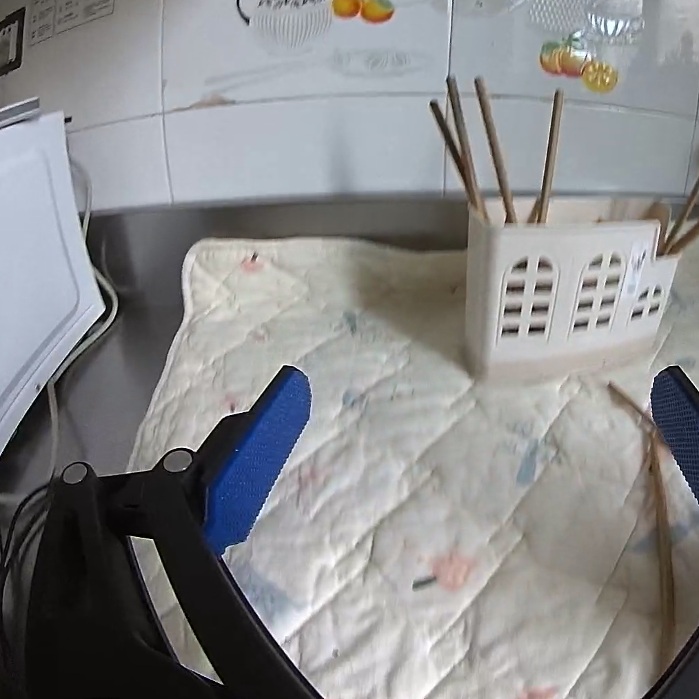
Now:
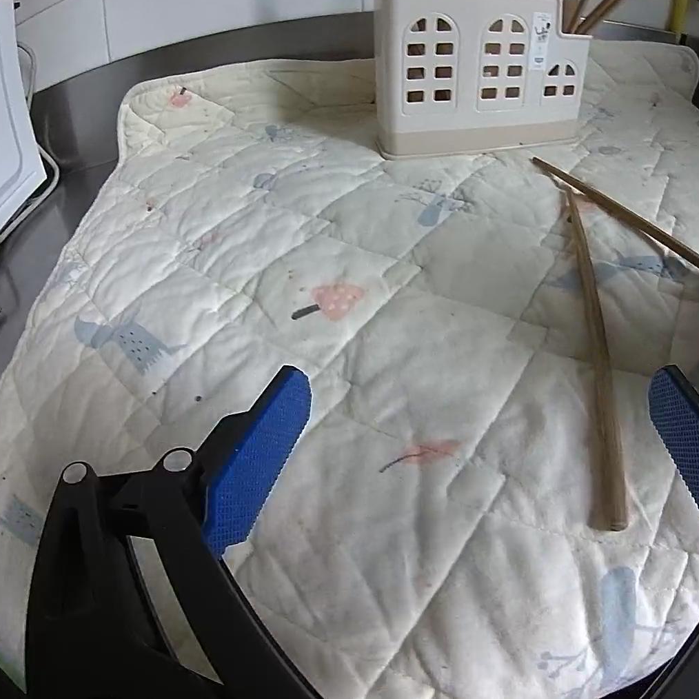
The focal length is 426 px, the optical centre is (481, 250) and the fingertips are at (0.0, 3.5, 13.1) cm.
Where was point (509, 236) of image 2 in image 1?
[598, 497]
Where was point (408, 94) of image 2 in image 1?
[503, 329]
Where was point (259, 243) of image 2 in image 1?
[365, 494]
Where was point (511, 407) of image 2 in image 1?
[597, 661]
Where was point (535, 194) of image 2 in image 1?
[620, 441]
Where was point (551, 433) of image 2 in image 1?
[625, 679]
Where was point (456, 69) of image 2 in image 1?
[552, 305]
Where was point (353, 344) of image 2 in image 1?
[471, 612]
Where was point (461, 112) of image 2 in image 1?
[552, 343]
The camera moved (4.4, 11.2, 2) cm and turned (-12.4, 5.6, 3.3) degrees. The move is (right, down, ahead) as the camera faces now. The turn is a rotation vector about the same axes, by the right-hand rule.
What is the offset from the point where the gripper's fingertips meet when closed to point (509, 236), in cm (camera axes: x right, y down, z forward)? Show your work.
Match in image 1: (598, 497)
Lens distortion: too large to triangulate
Depth ≈ 25.7 cm
Right of the camera = (x - centre x) × depth / focal length = (509 - 481) × 25.7 / 426 = 1.7 cm
Down from the camera = (y - centre y) × depth / focal length = (236 - 250) × 25.7 / 426 = -0.8 cm
From the fingertips = (right, down, depth) - fingertips = (1.7, -0.8, 25.7) - (0.0, 3.5, 13.1) = (1.7, -4.3, 12.6) cm
Between the fingers? no
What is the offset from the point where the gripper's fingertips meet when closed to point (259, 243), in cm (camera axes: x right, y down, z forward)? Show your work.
Match in image 1: (365, 494)
Lens distortion: too large to triangulate
Depth ≈ 23.5 cm
Right of the camera ≈ -13.5 cm
Down from the camera ≈ -0.4 cm
From the fingertips = (right, down, depth) - fingertips = (-13.5, -0.4, 23.5) - (0.0, 3.5, 13.1) = (-13.5, -3.9, 10.4) cm
Between the fingers? no
